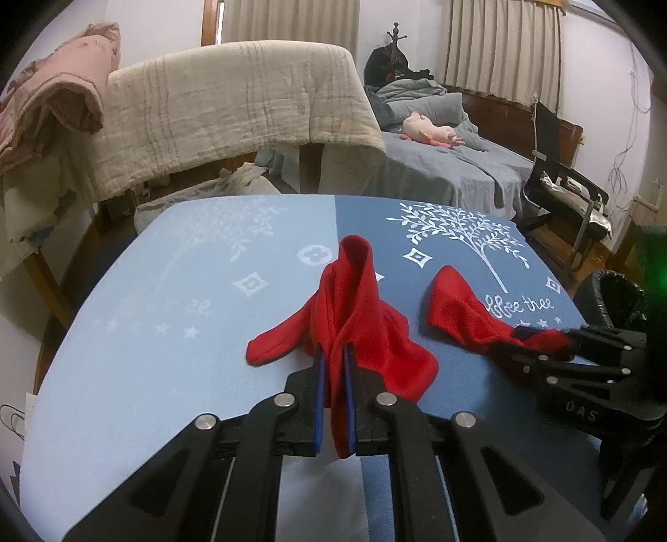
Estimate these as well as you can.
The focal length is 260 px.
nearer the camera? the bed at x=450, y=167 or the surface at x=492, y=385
The surface at x=492, y=385.

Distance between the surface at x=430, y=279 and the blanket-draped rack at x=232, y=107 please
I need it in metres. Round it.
Approximately 0.50 m.

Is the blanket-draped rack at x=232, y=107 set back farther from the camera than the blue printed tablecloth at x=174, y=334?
Yes.

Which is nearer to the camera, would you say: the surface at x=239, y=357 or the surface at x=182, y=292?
The surface at x=239, y=357.

